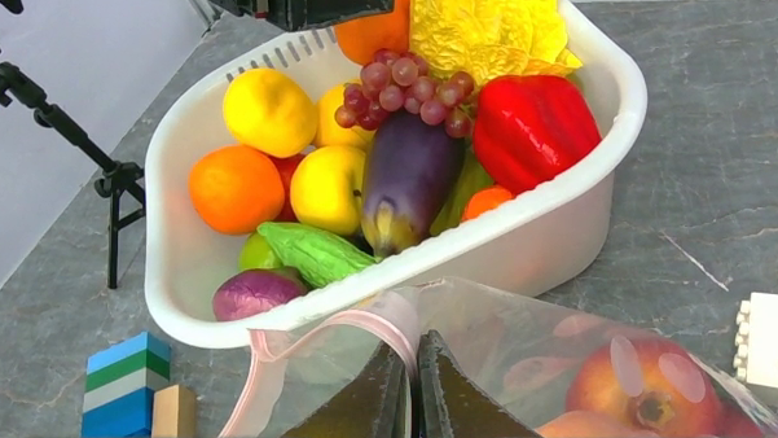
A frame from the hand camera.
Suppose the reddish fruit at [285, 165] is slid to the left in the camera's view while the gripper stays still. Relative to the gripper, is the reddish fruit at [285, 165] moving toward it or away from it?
Away from it
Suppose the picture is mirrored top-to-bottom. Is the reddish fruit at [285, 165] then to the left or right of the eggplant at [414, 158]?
Left
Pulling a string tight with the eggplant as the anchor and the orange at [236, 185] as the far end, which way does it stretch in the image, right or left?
Left
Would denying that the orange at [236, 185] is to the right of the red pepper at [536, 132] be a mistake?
No
